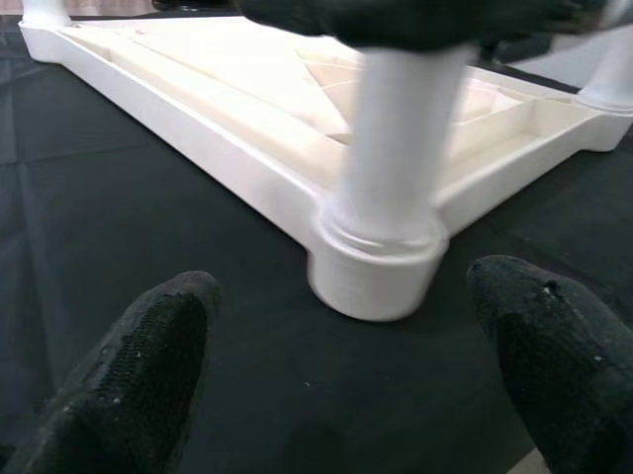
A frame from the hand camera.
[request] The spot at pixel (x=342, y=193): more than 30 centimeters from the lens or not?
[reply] no
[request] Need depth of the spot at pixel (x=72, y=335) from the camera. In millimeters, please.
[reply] Depth: 154 millimeters.
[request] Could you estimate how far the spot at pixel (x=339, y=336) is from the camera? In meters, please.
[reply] Depth: 0.167 meters.
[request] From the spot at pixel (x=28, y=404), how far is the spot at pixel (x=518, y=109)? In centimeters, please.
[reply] Estimated: 36.7 centimeters.
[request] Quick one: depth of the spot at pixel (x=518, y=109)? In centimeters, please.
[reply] Around 33.3 centimeters.
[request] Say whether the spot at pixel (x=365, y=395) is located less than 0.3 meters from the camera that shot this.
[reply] yes
